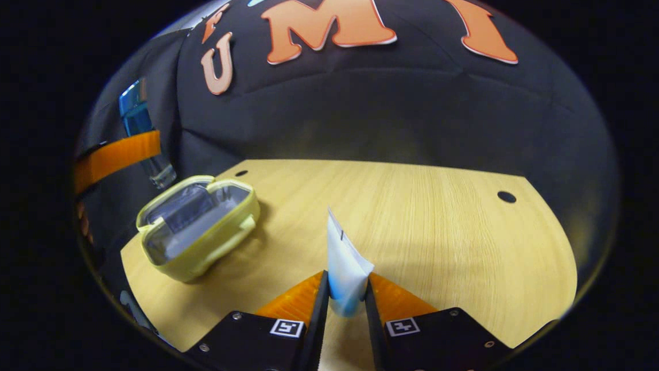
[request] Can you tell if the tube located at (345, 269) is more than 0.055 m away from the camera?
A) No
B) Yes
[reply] B
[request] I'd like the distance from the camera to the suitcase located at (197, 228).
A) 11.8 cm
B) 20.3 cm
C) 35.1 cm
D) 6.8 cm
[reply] C
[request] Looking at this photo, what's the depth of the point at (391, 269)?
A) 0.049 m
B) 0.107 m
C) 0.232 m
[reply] C
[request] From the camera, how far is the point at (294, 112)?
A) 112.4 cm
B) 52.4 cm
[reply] B
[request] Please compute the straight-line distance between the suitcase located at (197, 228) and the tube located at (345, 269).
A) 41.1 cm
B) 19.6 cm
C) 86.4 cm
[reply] A
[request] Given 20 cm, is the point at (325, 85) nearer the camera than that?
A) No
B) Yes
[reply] A
